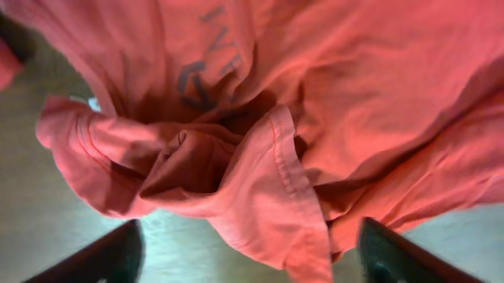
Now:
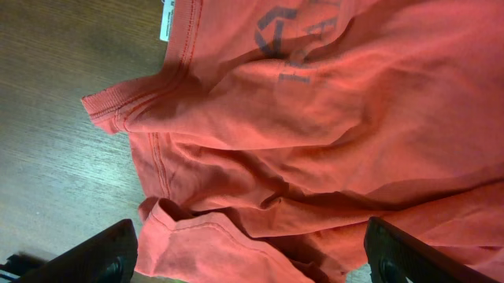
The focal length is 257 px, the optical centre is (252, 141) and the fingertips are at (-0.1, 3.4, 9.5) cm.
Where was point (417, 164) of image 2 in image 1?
[379, 138]
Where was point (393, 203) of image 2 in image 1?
[371, 175]
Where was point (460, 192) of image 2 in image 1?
[425, 145]
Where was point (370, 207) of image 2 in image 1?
[357, 186]
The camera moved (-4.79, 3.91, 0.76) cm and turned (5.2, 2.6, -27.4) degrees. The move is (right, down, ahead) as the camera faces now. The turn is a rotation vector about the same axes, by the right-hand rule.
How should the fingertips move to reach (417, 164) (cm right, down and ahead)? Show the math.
Match in image 1: (379, 138)
Lens distortion: small
Without the rotation = (379, 138) rotated by (-5.2, -2.6, 27.4) degrees = (349, 216)
Parallax in x = 349 - 417 = -68 px
Pixels from centre = 349 - 252 = 97 px
Depth = (focal length * move right - pixels from centre * move ahead) / parallax = (257 * (-4.79) - 97 * 0.76) / (-68) = (-1231.03 - 73.72) / (-68) = -1304.75 / (-68) = 19.2 cm
Right of the camera = (x - centre x) * depth / focal length = (417 - 252) * 19.2 / 257 = 12.3 cm
Down from the camera = (y - centre y) * depth / focal length = (164 - 141) * 19.2 / 257 = 1.7 cm
Offset = (right, down, depth) - fingertips = (12.3, 1.7, 19.2) - (-0.1, 3.4, 9.5) = (12.4, -1.7, 9.7) cm
Would the fingertips close on that exact spot? no
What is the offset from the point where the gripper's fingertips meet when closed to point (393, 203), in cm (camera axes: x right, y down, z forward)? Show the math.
Match in image 1: (371, 175)
Lens distortion: small
Without the rotation = (371, 175) rotated by (-5.2, -2.6, 27.4) degrees = (326, 246)
Parallax in x = 326 - 393 = -67 px
Pixels from centre = 326 - 252 = 74 px
Depth = (focal length * move right - pixels from centre * move ahead) / parallax = (257 * (-4.79) - 74 * 0.76) / (-67) = (-1231.03 - 56.24) / (-67) = -1287.27 / (-67) = 19.2 cm
Right of the camera = (x - centre x) * depth / focal length = (393 - 252) * 19.2 / 257 = 10.5 cm
Down from the camera = (y - centre y) * depth / focal length = (203 - 141) * 19.2 / 257 = 4.6 cm
Offset = (right, down, depth) - fingertips = (10.5, 4.6, 19.2) - (-0.1, 3.4, 9.5) = (10.6, 1.2, 9.7) cm
Would the fingertips close on that exact spot? no
